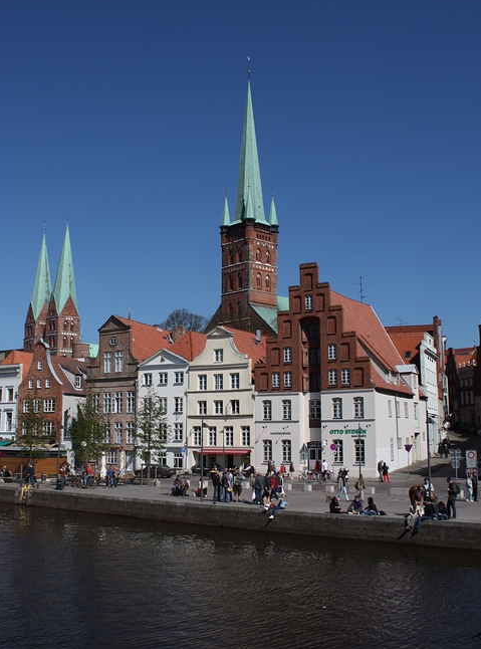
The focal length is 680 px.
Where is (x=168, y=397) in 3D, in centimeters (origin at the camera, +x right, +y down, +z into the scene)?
(-674, 681, 6318)

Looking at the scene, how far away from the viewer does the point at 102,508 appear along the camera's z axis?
41698 millimetres

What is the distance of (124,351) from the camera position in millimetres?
67042

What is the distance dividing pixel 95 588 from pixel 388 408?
1441 inches

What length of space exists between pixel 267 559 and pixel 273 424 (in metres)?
28.9

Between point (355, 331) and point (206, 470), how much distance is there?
17.7m

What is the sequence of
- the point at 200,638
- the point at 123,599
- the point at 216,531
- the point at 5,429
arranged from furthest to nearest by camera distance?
the point at 5,429, the point at 216,531, the point at 123,599, the point at 200,638

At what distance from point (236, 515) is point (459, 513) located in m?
11.1

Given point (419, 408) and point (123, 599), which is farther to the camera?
point (419, 408)

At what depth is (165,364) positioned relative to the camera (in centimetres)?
6375

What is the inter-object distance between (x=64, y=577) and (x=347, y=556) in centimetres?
1162

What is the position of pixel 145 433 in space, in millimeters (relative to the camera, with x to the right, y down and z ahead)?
(-7601, 8697, 53976)

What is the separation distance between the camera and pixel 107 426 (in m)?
65.1

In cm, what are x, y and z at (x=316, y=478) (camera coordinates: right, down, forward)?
(585, 1182, 5176)

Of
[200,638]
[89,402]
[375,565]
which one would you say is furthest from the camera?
[89,402]

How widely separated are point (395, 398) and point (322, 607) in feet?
126

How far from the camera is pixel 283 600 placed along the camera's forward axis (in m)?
22.3

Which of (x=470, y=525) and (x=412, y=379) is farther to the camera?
(x=412, y=379)

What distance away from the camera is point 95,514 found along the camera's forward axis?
4195 centimetres

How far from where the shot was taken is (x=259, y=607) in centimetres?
2155

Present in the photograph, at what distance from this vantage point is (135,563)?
93.1 feet

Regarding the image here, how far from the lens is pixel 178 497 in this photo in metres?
40.8

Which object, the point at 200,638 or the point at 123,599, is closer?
the point at 200,638
